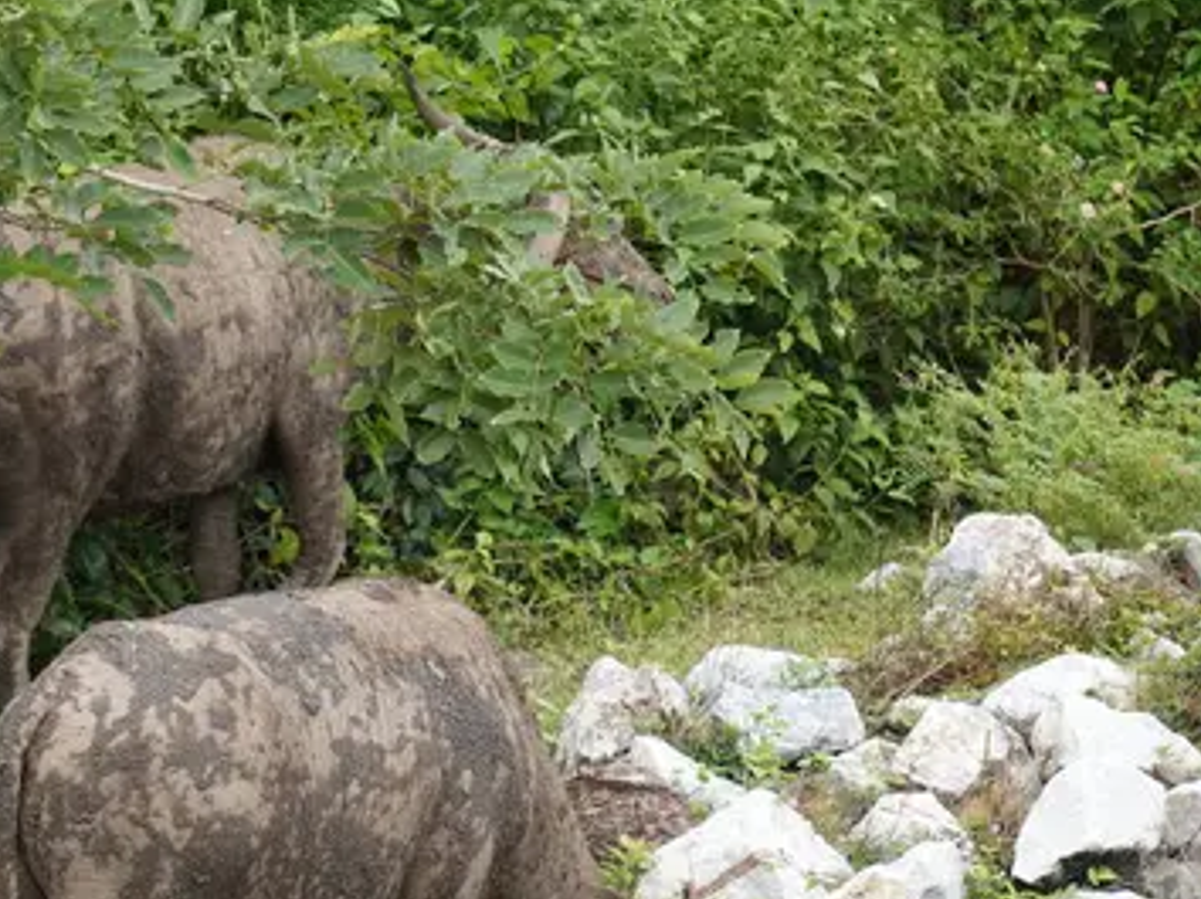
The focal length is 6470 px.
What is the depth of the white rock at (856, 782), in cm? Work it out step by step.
Opposite edges: (859, 742), (859, 818)
Real size: about 20.5 cm
Apparent size = 818 - 742 = 76 px
Depth = focal length * real size / apparent size = 6470 * 20.5 / 76 = 1745.2 cm
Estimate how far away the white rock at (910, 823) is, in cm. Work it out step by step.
Opposite edges: (848, 840), (970, 838)
Real size: about 31.8 cm
Apparent size = sqrt((970 - 848)^2 + (840 - 838)^2) = 122 px
Depth = focal length * real size / apparent size = 6470 * 31.8 / 122 = 1686.4 cm
